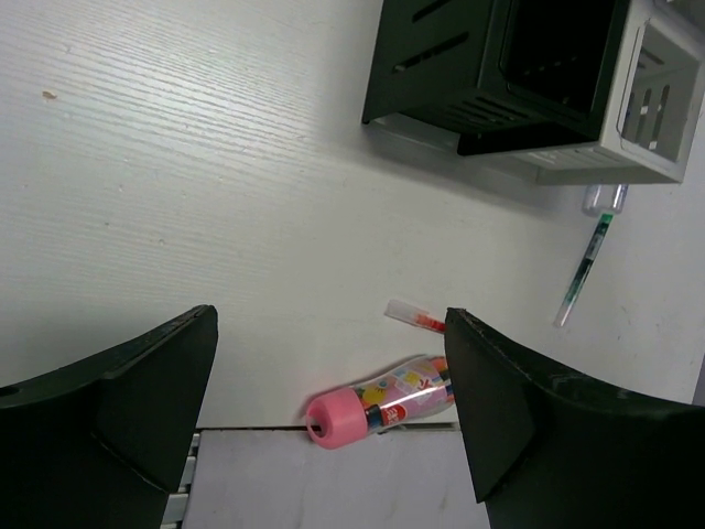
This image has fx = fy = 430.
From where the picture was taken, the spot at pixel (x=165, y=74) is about 275mm away.
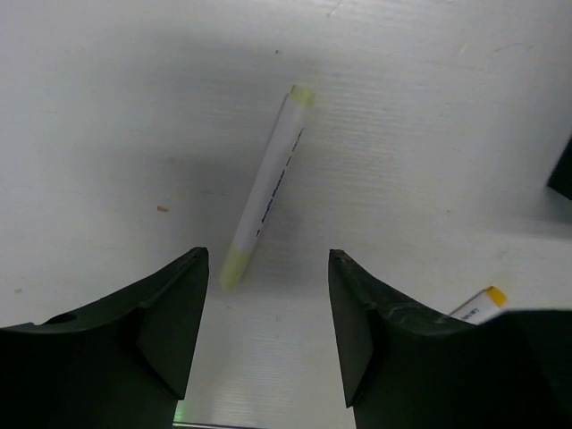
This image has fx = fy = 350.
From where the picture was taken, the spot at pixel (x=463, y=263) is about 211mm away.
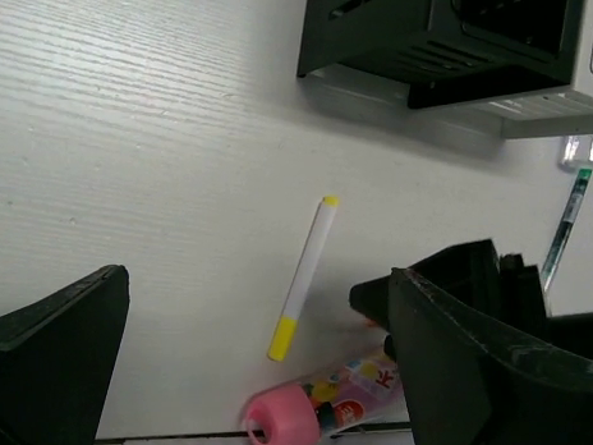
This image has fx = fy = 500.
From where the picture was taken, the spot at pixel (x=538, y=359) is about 80mm away.
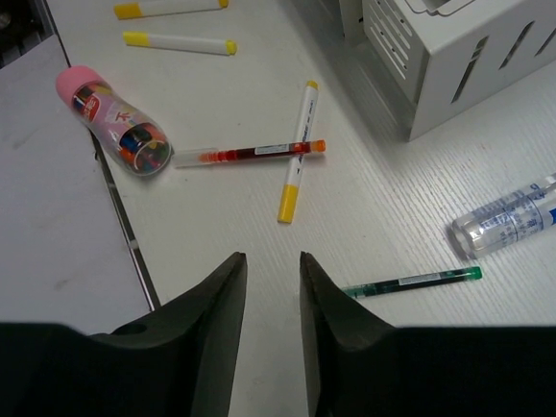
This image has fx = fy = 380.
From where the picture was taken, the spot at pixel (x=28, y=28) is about 426mm away.
